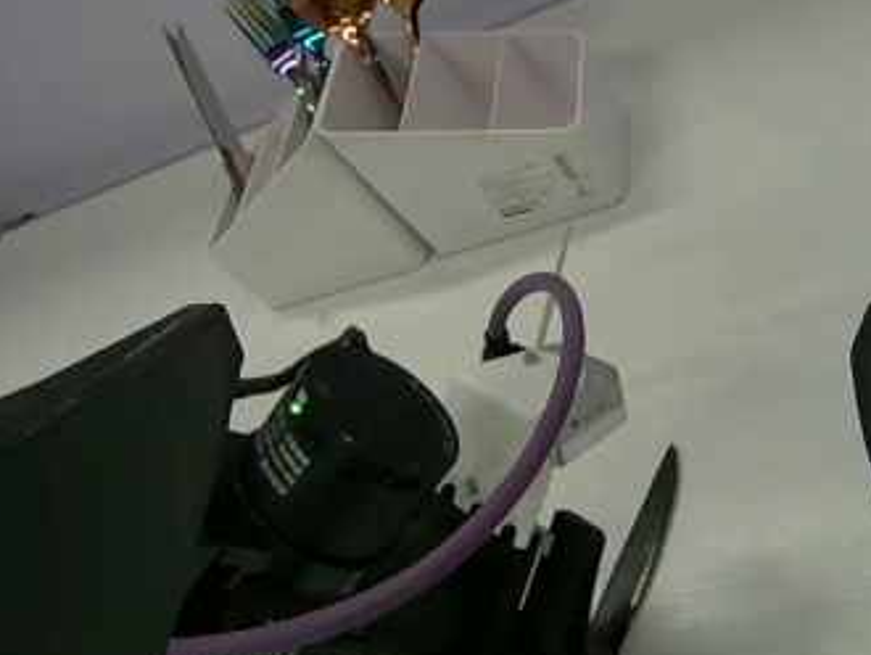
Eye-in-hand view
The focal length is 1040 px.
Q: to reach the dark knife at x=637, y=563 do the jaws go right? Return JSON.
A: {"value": true}
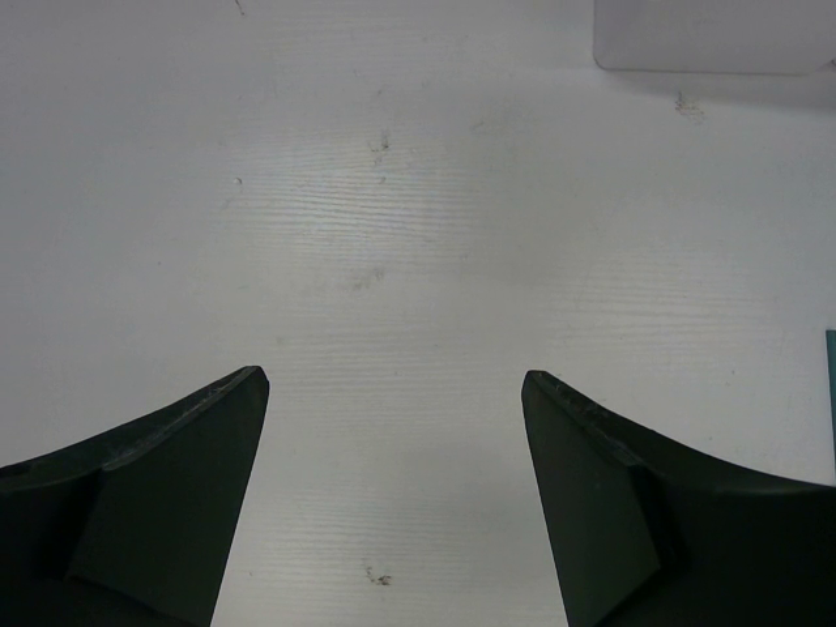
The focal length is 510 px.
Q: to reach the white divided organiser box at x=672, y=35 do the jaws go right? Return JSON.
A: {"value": true}
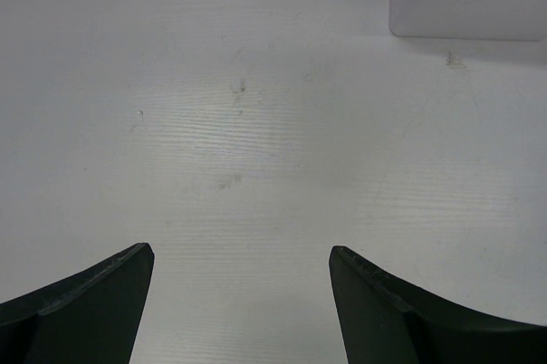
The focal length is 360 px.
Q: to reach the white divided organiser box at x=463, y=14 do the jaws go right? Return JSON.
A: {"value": true}
